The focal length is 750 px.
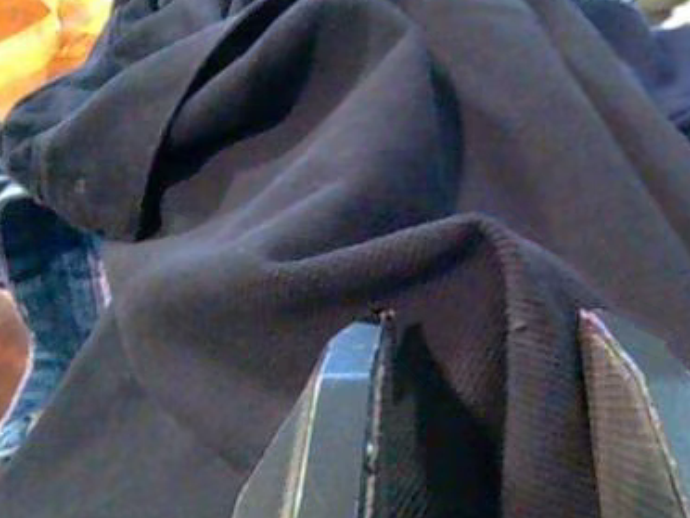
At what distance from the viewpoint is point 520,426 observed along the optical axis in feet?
0.322

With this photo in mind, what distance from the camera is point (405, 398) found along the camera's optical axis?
0.109 metres

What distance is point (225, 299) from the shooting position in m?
0.124

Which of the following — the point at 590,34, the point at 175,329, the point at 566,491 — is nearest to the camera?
the point at 566,491

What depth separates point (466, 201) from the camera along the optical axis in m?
0.171

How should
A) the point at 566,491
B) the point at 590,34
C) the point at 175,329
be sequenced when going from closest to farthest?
the point at 566,491, the point at 175,329, the point at 590,34

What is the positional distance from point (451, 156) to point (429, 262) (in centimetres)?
7.4

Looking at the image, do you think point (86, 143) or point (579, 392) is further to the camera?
point (86, 143)

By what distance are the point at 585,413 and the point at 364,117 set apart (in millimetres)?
72

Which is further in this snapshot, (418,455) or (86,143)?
(86,143)

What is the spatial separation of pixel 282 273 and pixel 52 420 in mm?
141

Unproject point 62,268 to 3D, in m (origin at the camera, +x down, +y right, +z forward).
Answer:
(0.004, -0.128, 0.367)

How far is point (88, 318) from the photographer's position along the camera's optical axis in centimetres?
38.0

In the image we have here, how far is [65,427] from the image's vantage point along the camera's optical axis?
227 millimetres

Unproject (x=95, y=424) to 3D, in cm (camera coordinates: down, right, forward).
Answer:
(4.6, -6.8, 22.3)

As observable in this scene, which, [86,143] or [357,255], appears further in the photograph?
[86,143]

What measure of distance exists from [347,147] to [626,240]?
6.1cm

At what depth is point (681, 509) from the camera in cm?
6.6

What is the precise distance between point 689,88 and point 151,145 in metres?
0.226

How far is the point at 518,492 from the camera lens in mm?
97

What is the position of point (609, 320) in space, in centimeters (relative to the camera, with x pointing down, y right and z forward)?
(0.8, 3.2, 9.2)

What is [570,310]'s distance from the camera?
101 millimetres
